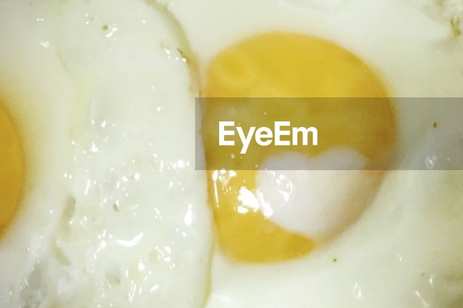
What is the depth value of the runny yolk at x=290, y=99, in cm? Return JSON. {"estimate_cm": 15.7}
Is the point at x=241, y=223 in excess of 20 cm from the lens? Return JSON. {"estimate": false}
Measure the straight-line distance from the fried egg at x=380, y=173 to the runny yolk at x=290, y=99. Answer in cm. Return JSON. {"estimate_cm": 2.3}
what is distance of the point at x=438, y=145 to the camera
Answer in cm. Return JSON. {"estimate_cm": 15.7}
